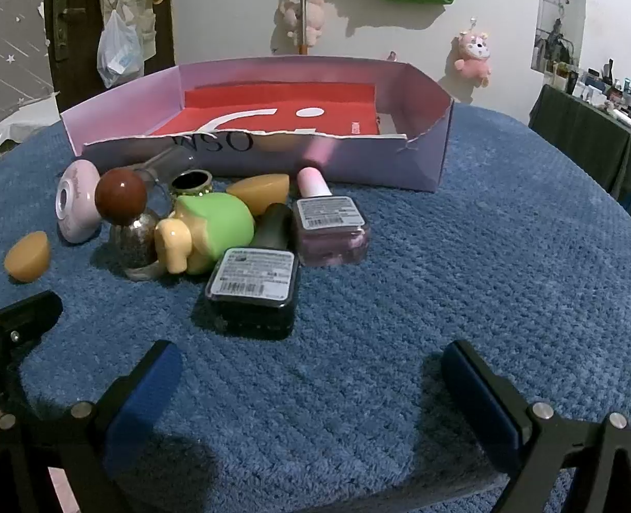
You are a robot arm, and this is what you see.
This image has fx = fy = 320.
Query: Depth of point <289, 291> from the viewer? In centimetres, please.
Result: I'd say 11.4cm.
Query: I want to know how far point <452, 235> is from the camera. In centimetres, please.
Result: Its depth is about 17.2cm.
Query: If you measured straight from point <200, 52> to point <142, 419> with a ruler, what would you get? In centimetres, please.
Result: 166.2cm
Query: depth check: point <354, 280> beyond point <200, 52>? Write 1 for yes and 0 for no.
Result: 0
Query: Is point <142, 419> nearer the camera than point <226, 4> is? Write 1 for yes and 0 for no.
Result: 1
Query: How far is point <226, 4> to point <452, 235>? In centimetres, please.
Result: Roughly 154.5cm in a straight line.
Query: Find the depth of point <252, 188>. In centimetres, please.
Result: 17.2cm from the camera.
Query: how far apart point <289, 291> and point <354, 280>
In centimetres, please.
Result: The distance is about 4.1cm.
